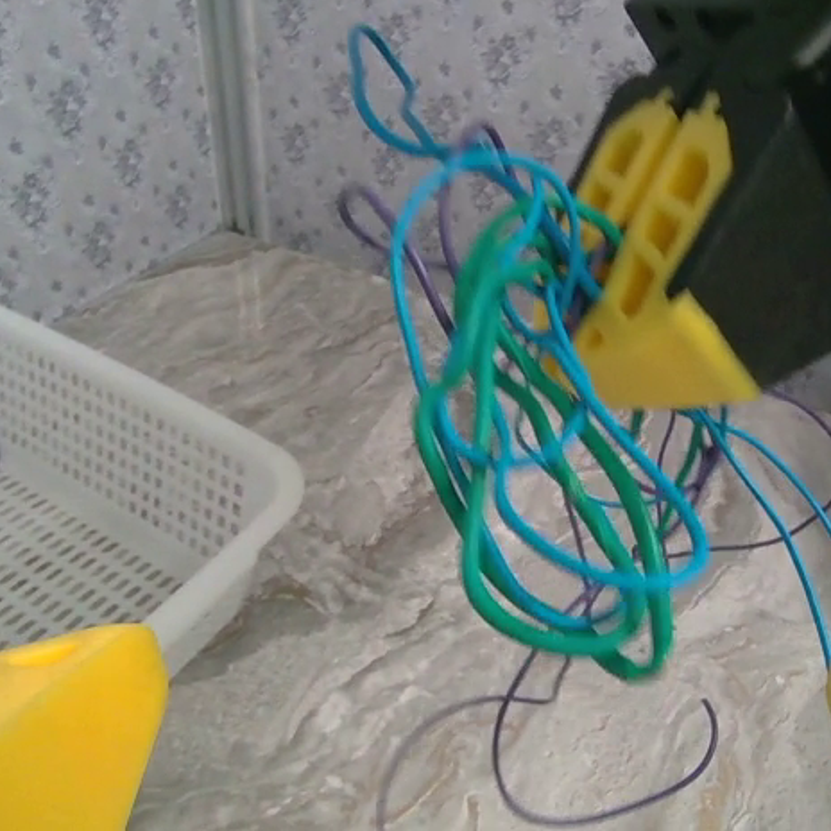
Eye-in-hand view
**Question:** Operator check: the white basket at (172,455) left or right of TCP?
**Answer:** left

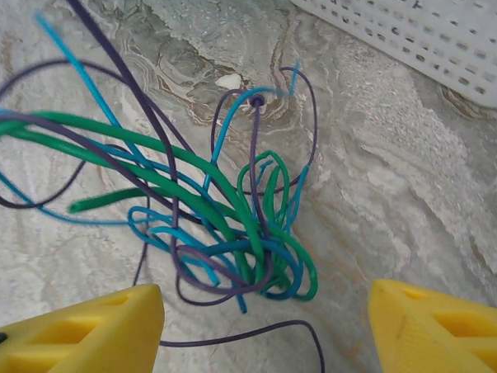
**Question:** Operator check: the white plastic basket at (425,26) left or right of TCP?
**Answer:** right

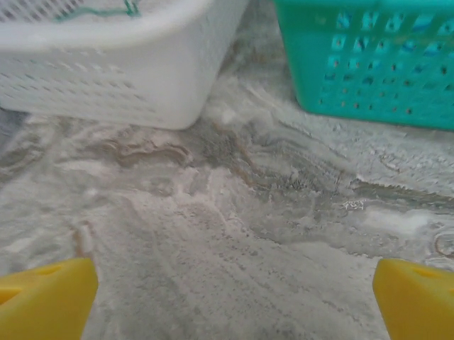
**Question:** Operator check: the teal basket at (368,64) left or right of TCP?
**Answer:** right

